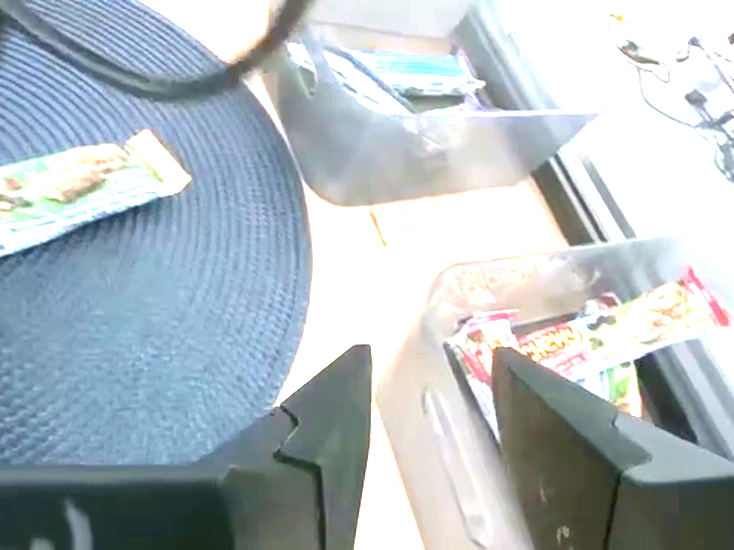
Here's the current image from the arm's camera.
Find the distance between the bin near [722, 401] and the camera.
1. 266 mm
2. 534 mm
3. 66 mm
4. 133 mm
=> 1
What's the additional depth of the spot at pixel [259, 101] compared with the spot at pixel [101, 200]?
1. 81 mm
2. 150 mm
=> 1
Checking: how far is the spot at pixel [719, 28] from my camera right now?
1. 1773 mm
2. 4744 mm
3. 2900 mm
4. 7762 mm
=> 3
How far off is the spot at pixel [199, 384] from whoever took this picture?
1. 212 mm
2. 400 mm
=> 1
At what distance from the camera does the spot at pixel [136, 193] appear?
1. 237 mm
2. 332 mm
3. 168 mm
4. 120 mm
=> 1
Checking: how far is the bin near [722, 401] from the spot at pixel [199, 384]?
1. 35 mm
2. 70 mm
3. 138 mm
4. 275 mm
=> 4
